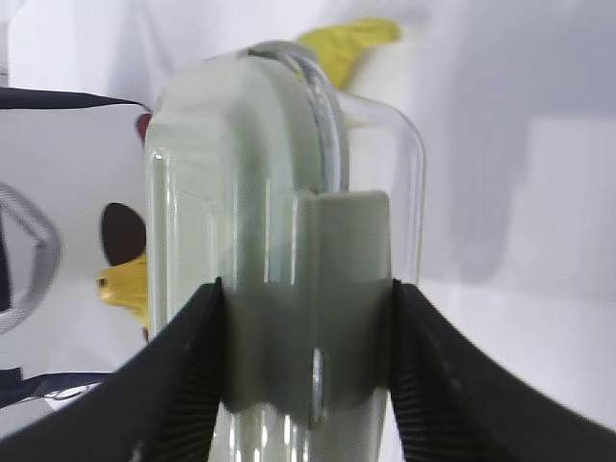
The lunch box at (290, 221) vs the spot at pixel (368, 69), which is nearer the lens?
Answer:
lunch box at (290, 221)
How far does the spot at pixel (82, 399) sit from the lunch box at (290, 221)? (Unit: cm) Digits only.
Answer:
4.8
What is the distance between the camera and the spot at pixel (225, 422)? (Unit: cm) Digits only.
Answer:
11.6
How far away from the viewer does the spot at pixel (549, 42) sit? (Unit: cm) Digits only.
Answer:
18.1
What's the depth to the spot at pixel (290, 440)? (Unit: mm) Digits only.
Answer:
106
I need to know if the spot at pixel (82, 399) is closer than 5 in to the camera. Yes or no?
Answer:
Yes.
